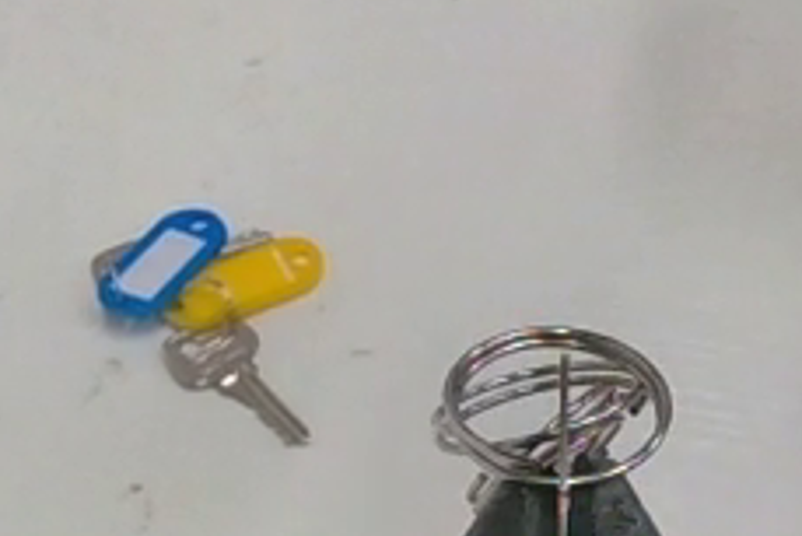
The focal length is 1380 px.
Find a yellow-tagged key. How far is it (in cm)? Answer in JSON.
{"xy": [264, 275], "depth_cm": 40.6}
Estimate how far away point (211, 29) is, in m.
0.473
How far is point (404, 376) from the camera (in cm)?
39.1
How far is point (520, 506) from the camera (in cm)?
12.7
